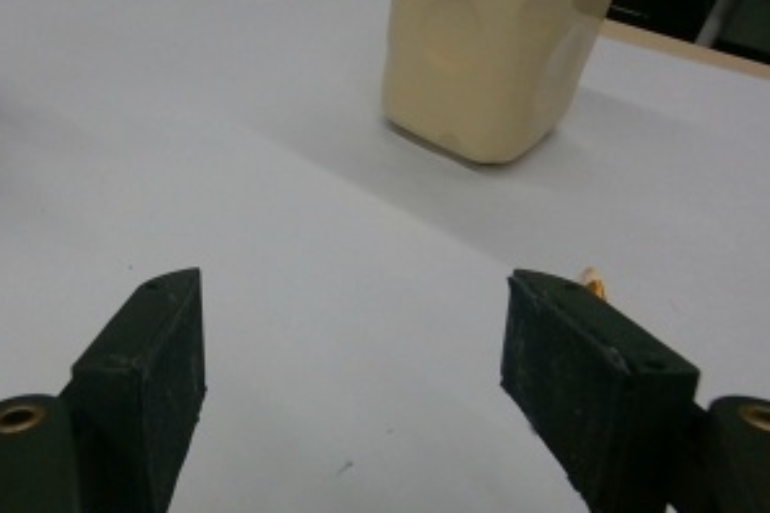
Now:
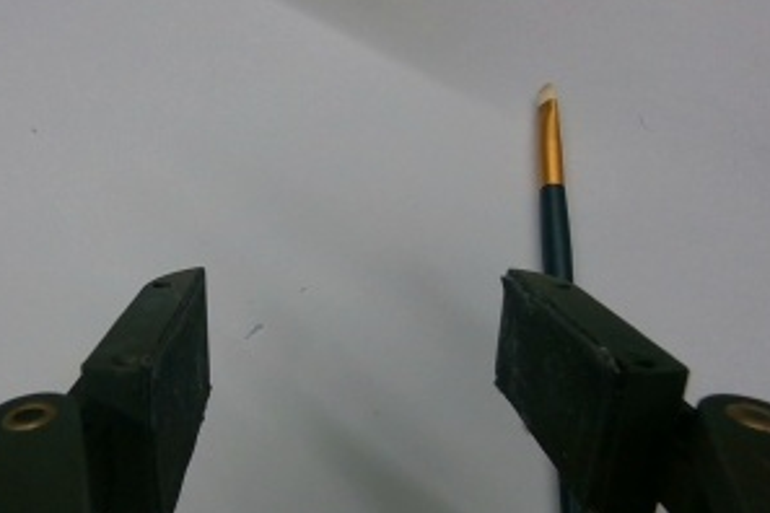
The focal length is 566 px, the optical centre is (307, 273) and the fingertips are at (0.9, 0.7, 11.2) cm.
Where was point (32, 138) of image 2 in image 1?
[126, 273]
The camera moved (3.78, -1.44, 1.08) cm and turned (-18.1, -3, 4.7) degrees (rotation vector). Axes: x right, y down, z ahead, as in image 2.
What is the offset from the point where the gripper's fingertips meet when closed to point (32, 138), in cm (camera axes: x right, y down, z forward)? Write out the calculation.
Same point in image 1: (126, 273)
Lens distortion: small
Corrected for the turn = (126, 273) rotated by (18.1, 3, -4.7) degrees = (144, 104)
Disparity in x = 144 - 32 = 112 px
Pixels from centre = 144 - 307 = -163 px
Depth = (focal length * move right - pixels from centre * move ahead) / disparity = (566 * 3.78 - (-163) * 1.08) / 112 = (2139.48 - (-176.04)) / 112 = 2315.52 / 112 = 20.7 cm
Right of the camera = (x - centre x) * depth / focal length = (32 - 307) * 20.7 / 566 = -10.1 cm
Down from the camera = (y - centre y) * depth / focal length = (138 - 273) * 20.7 / 566 = -4.9 cm
From the fingertips = (right, down, depth) - fingertips = (-10.1, -4.9, 20.7) - (0.9, 0.7, 11.2) = (-11.0, -5.6, 9.5) cm
Between the fingers? no
